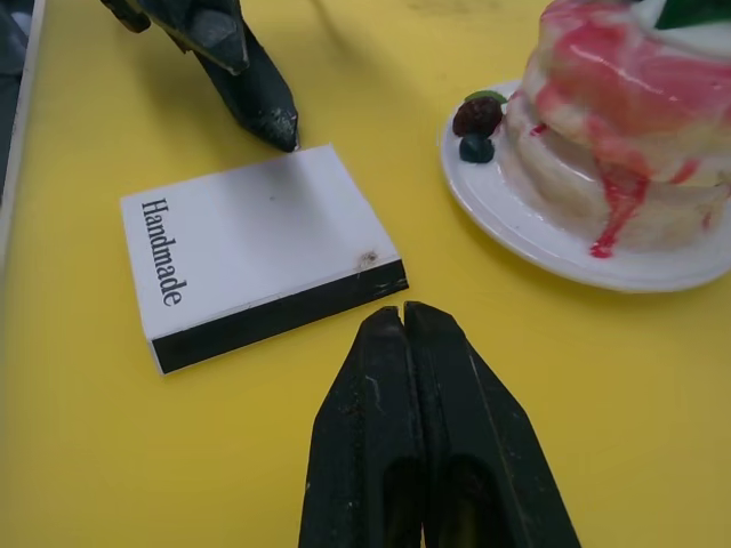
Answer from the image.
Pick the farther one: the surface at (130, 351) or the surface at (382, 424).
surface at (130, 351)
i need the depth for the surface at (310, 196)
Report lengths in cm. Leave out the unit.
16.4
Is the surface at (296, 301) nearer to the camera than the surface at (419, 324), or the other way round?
surface at (419, 324)
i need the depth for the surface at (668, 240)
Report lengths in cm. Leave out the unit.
14.7
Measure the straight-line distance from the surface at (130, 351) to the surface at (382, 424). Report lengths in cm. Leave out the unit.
10.3
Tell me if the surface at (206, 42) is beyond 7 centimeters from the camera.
Yes
